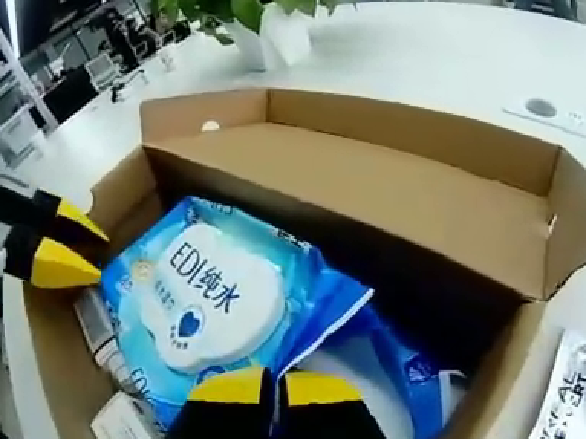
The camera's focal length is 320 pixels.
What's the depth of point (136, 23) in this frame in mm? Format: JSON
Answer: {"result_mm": 4781}
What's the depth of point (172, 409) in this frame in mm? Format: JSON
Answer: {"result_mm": 120}
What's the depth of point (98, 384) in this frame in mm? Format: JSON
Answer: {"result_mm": 159}
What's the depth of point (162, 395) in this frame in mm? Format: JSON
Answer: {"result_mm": 128}
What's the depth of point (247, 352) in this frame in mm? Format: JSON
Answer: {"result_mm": 127}
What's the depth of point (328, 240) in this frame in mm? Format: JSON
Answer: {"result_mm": 146}
